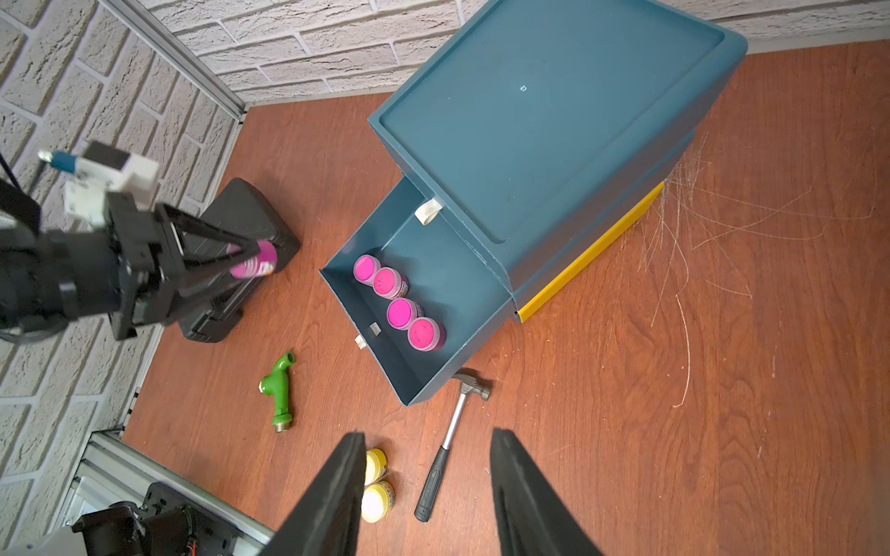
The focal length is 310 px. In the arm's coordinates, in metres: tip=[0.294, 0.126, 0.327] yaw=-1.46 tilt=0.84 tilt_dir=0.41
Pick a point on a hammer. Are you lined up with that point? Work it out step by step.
Hammer: pixel (471, 387)
Where the gripper would land if it went straight down: (510, 405)
Offset right in the picture ≈ -0.045 m
Offset up in the picture ≈ 0.018 m
Picture right, in the arm's axes = (cos(yaw), sin(yaw)) = (cos(-1.46), sin(-1.46)) = (0.111, -0.994)
Picture up, in the arm's axes = (-sin(yaw), cos(yaw)) = (0.994, 0.111)
Move = offset right × picture right + offset up × picture up = -0.045 × (0.111, -0.994) + 0.018 × (0.994, 0.111) = (0.013, 0.047) m
Target = tip + move = (0.294, 0.126) + (0.013, 0.047) = (0.307, 0.173) m
Distance to move = √(0.013² + 0.047²) = 0.049 m
Lined up (within 0.02 m)? 0.049 ≥ 0.02, so no
